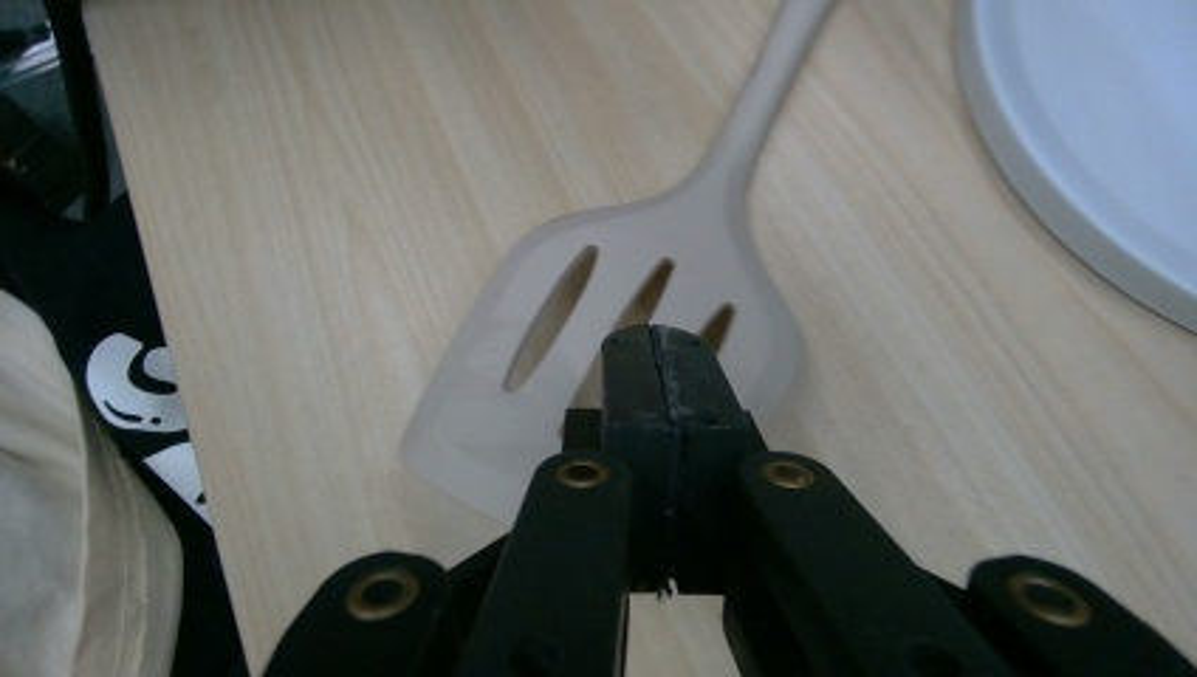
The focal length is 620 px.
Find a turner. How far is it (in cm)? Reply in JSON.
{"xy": [653, 260], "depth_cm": 16.2}
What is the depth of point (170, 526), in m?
0.20
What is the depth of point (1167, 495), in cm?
15.4
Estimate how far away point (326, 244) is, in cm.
19.6
